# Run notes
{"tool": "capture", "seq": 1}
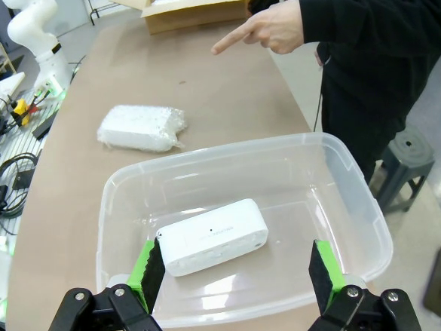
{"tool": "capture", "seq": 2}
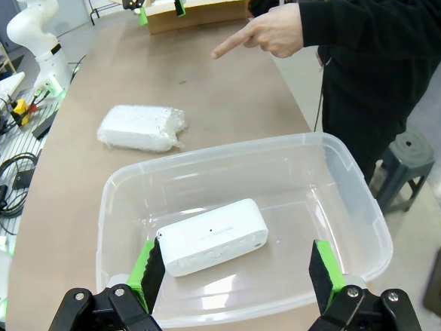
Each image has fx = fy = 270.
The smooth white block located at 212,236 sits 314 mm from the camera.
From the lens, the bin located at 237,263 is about 361 mm away.
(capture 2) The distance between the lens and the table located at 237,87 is 611 mm.
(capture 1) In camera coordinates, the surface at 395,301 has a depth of 76 mm.
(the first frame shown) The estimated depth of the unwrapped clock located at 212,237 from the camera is 313 mm.
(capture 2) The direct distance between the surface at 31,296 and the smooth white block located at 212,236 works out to 336 mm.
